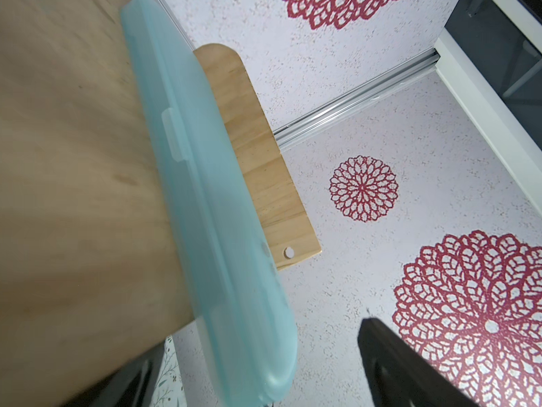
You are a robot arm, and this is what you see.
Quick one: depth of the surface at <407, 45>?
About 53cm
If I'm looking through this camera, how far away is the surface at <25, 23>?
About 7cm
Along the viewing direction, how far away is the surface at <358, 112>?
About 64cm
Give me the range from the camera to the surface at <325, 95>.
About 58cm
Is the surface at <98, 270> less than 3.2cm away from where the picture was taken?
No
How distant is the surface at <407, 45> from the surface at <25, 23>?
About 68cm
